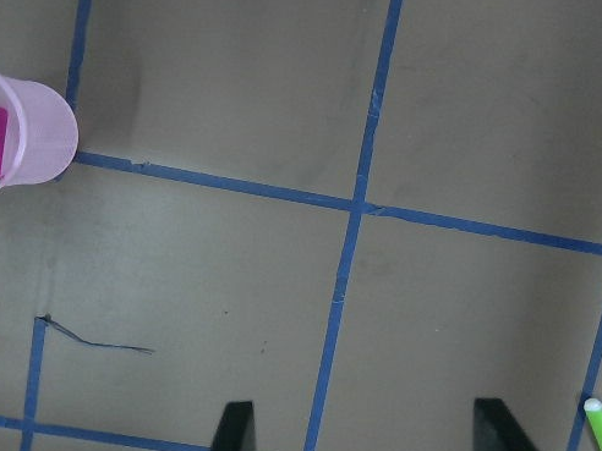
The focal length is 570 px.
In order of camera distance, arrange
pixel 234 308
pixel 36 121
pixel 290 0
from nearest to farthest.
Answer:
pixel 36 121 → pixel 290 0 → pixel 234 308

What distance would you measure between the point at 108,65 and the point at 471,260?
0.34 meters

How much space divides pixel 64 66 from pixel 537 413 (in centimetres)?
50.4

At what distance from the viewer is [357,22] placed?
460mm

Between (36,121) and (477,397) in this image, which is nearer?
(36,121)

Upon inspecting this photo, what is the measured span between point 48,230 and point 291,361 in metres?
0.23

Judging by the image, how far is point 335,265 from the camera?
0.49 meters

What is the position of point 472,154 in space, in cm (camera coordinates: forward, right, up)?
(47.5, 14.5, 6.0)

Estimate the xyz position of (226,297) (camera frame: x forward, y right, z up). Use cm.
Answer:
(49.1, -6.3, -6.2)

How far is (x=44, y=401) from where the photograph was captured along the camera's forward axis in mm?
503

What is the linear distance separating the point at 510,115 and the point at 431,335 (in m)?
0.20

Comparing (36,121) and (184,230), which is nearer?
(36,121)

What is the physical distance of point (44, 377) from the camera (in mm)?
500

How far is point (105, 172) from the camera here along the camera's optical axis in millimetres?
476

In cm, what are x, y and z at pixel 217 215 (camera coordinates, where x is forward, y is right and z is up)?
(48.1, -7.0, 0.8)

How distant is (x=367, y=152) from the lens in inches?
18.67

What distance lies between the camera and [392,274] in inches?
19.24

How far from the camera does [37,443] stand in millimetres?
508

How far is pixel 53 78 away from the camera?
46.5cm

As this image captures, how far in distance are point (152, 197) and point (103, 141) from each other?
60 mm

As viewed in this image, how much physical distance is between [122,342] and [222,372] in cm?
8.9

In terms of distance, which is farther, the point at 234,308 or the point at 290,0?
the point at 234,308

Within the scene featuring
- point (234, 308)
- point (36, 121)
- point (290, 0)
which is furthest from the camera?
point (234, 308)
